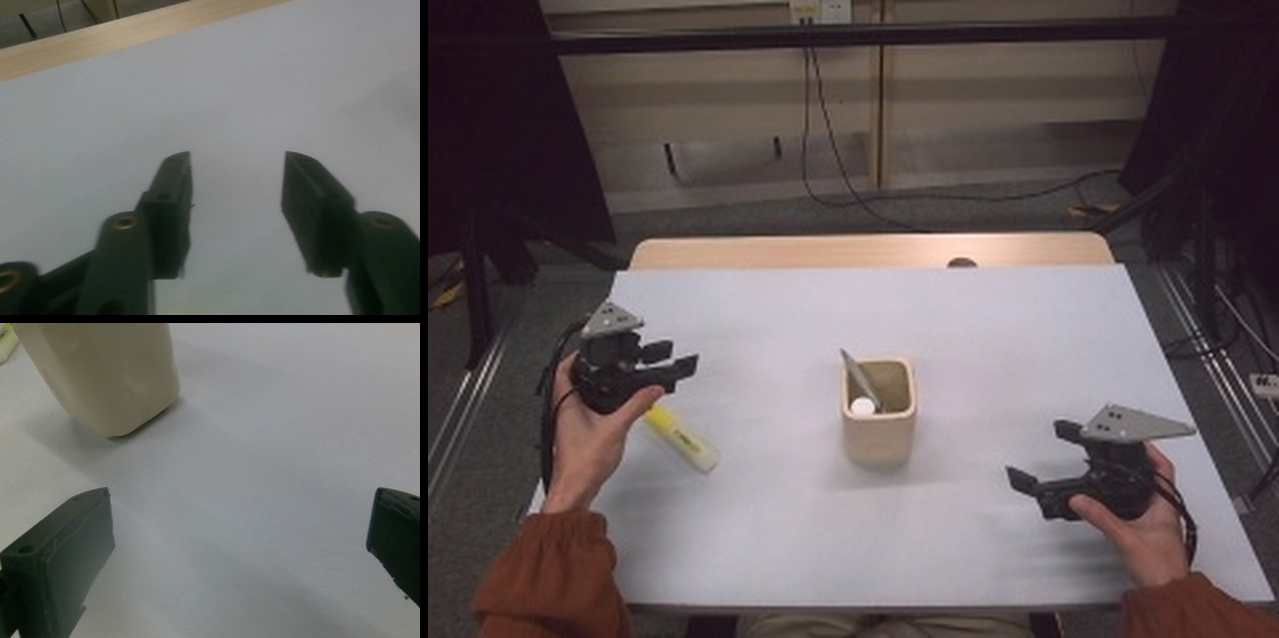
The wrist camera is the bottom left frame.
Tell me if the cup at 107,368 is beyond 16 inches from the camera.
no
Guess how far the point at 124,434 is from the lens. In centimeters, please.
20.9 centimeters
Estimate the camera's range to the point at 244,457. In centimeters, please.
19.0 centimeters
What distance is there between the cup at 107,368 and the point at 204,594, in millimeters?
140 millimeters
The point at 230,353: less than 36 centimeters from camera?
yes
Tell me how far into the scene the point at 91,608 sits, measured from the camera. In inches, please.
5.4 inches
